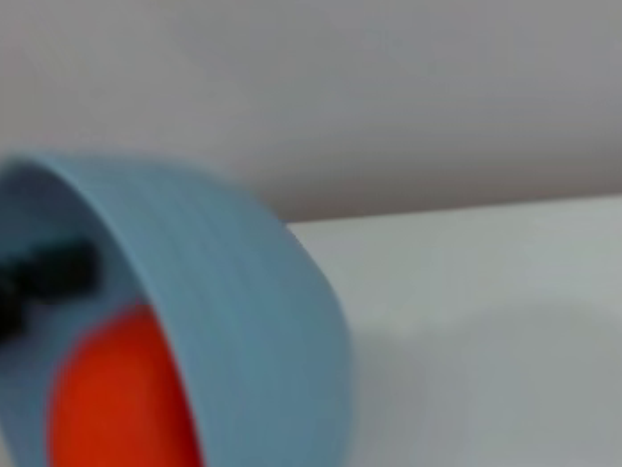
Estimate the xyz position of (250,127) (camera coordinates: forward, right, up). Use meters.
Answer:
(0.568, -0.031, 0.055)

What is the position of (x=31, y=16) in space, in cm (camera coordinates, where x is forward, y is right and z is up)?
(55.8, -13.9, 10.8)

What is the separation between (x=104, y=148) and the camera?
62.8 cm

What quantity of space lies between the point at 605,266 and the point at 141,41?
252mm

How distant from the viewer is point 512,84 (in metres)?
0.478

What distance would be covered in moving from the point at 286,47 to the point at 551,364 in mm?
194

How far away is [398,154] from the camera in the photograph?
544 mm

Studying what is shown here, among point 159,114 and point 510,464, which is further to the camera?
point 159,114

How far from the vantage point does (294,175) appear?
1.928 feet

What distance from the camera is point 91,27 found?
0.548m

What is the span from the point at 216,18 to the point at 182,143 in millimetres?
106

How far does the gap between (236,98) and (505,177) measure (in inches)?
5.57

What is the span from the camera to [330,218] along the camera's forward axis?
60.8 cm

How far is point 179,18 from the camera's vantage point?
1.706 ft

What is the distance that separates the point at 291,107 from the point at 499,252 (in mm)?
132

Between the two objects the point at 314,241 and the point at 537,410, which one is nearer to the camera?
the point at 537,410

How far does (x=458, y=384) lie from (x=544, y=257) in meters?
0.070

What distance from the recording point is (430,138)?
1.725 feet

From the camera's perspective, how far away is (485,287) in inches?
18.79

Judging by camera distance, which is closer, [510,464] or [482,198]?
[510,464]

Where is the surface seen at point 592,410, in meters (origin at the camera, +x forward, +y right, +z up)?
(0.405, 0.108, -0.068)
